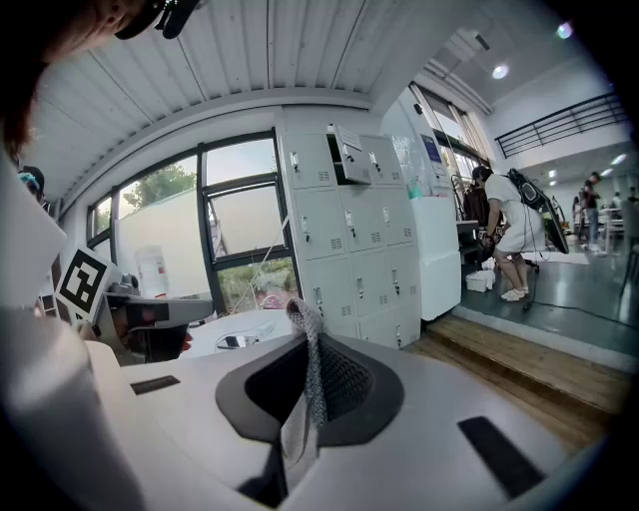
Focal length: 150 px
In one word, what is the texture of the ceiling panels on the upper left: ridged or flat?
Ridged
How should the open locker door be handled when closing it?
Push it gently by its edge.
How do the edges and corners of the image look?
The corners are dark and the view is curved, as with a fisheye lens.
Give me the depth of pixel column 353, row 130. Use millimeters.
In this image, the depth of pixel column 353, row 130 is roughly 1473 millimetres.
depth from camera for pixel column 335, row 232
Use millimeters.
Measured from the camera, pixel column 335, row 232 is 938 millimetres away.
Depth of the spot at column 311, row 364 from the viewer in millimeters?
In this image, the depth of the spot at column 311, row 364 is roughly 94 millimetres.
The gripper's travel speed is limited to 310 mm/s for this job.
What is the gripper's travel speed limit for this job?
310 mm/s
